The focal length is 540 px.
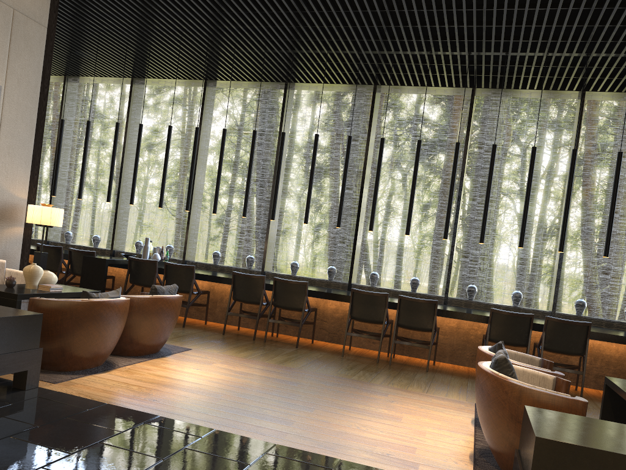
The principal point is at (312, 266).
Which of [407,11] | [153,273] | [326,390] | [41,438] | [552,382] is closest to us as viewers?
[41,438]

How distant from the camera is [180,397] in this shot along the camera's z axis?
3957mm

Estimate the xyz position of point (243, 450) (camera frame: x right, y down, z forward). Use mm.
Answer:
(-394, 1038, 3072)

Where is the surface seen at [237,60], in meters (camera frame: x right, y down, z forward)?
(-1.15, -3.14, 8.22)

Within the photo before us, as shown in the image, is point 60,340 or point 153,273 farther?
point 153,273

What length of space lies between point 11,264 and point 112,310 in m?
2.73

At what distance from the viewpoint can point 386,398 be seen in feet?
15.4

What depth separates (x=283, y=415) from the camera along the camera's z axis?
3833 millimetres

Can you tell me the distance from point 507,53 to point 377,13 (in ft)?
5.69

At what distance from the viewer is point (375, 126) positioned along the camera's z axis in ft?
28.1

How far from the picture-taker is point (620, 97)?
25.2 feet

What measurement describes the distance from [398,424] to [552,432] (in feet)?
5.75

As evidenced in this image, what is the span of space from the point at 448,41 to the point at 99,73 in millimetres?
6448

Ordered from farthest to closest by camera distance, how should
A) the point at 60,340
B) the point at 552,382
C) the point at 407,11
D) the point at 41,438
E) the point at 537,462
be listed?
1. the point at 407,11
2. the point at 60,340
3. the point at 552,382
4. the point at 41,438
5. the point at 537,462

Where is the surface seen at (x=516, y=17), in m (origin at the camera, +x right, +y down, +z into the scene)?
(2.34, -2.87, 6.23)

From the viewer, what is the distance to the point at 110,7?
22.4ft

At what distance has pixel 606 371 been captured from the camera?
6417 millimetres

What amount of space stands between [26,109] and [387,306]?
15.5 ft

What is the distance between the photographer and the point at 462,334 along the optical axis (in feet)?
22.7

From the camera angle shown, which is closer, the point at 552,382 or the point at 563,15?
the point at 552,382

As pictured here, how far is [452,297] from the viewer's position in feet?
26.8

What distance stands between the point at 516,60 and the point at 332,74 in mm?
2784

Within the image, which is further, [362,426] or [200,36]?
[200,36]
